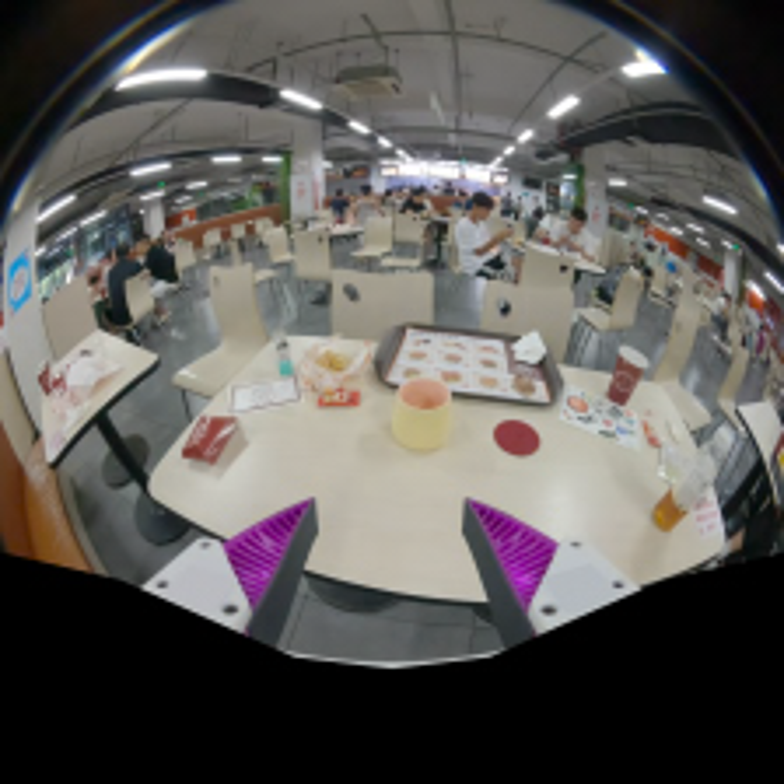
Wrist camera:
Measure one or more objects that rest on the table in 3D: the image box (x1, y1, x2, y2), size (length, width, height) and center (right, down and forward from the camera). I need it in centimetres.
- yellow cup: [392, 378, 452, 452]; [9.6, 8.9, 8.9]; [4.9, 3.9, 51.0] cm

